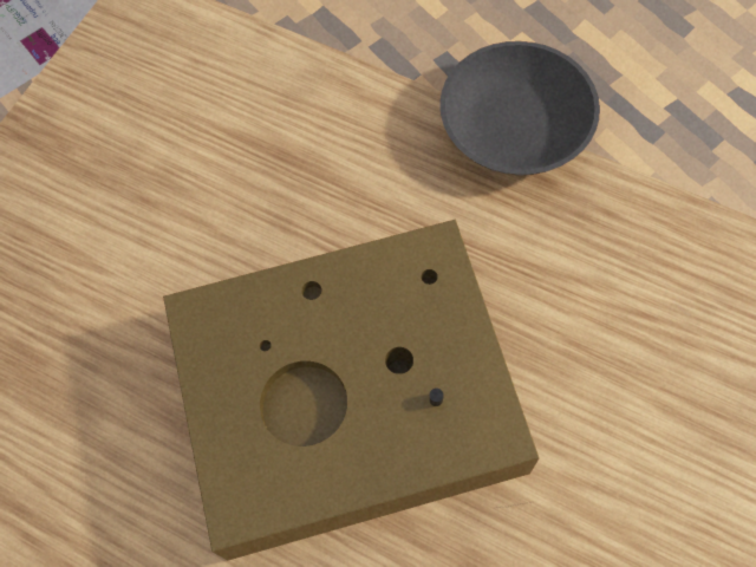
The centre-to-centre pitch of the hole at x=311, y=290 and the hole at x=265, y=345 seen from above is 3.6 centimetres.
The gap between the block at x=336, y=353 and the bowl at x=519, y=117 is 4.4 centimetres.
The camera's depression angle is 66 degrees.
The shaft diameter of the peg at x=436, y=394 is 0.7 centimetres.
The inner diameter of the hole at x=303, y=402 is 4.2 centimetres.
